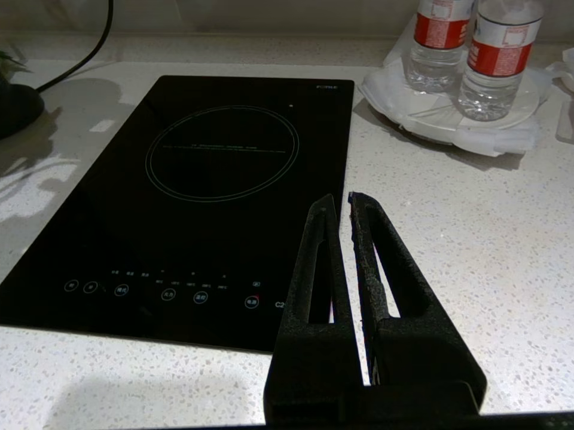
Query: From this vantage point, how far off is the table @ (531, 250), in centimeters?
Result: 36.2 centimeters
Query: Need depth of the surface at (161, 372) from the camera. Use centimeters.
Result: 32.0 centimeters
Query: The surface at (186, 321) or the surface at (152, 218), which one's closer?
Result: the surface at (186, 321)
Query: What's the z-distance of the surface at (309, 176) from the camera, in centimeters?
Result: 45.0 centimeters
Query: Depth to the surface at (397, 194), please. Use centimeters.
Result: 42.6 centimeters
